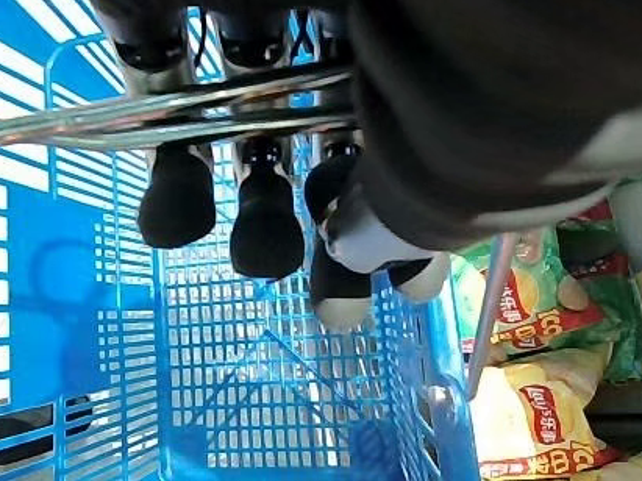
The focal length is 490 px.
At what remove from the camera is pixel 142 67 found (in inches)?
3.89

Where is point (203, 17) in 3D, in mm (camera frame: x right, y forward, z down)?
(-33, 138, -61)

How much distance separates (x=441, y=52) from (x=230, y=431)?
0.434 m

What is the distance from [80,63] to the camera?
0.310 meters

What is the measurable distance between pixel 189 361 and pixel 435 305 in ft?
1.106

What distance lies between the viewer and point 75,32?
292 millimetres

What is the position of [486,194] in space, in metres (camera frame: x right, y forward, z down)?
(0.021, 0.068, -0.006)

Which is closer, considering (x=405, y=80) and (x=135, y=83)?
(x=405, y=80)

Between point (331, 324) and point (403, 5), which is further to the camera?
point (331, 324)

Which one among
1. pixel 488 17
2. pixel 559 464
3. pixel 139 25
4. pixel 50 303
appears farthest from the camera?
pixel 559 464

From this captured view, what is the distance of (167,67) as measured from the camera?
100mm

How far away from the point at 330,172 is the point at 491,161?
80 mm

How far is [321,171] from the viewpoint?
0.142 metres

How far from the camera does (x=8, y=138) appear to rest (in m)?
0.103

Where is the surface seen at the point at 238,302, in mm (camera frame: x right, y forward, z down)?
(-79, 454, 59)

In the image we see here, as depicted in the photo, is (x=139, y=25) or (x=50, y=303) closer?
(x=139, y=25)

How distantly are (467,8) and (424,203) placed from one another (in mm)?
27

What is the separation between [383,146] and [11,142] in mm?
85

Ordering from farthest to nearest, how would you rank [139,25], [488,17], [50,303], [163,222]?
[50,303]
[163,222]
[139,25]
[488,17]

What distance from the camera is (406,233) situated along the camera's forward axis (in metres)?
0.083

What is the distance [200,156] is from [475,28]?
8.7cm

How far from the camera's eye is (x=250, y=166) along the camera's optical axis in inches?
5.57

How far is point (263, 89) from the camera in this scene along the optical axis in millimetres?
104
